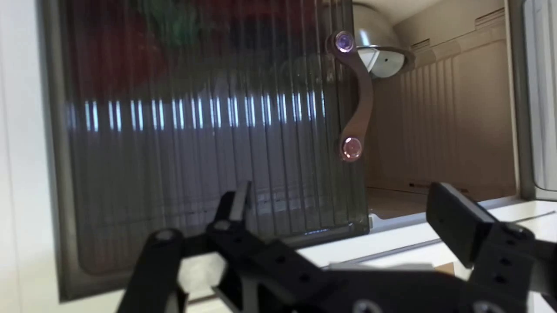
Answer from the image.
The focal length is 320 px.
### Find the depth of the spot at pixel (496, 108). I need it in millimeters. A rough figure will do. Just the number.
389

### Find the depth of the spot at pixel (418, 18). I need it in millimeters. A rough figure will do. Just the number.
450

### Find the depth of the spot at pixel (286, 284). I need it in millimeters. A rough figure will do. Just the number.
83

